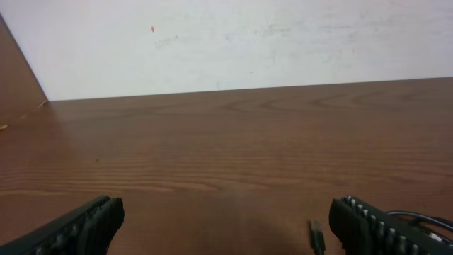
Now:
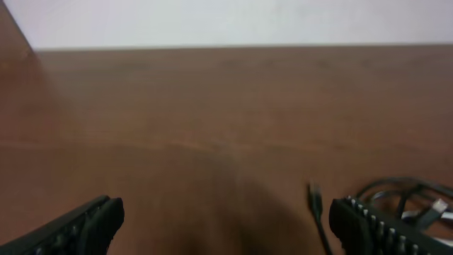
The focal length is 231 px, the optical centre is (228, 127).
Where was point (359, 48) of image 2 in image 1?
[349, 87]
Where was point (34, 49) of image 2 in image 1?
[49, 99]
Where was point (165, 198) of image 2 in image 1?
[173, 241]
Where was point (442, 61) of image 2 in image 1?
[427, 96]
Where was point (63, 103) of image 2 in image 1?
[75, 149]
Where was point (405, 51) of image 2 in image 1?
[392, 88]
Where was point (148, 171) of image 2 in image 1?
[156, 213]
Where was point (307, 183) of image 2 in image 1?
[308, 221]
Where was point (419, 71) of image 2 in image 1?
[406, 106]
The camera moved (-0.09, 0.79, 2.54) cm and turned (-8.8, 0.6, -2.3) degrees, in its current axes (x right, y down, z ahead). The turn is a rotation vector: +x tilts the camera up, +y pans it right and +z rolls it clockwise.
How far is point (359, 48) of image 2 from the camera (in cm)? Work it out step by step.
In image 1: (349, 87)
Lens distortion: small
With the camera's turn undone = (349, 87) rotated by (8.8, -0.6, 2.3) degrees = (353, 55)
Disparity in y = 55 - 48 = 7 px, too small to triangulate
Estimated depth ≈ 54.0 cm
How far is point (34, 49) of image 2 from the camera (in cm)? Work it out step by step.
In image 1: (49, 99)
Lens distortion: small
With the camera's turn undone = (49, 99) rotated by (8.8, -0.6, 2.3) degrees = (41, 54)
Disparity in x = 41 - 34 = 7 px, too small to triangulate
Estimated depth ≈ 59.7 cm
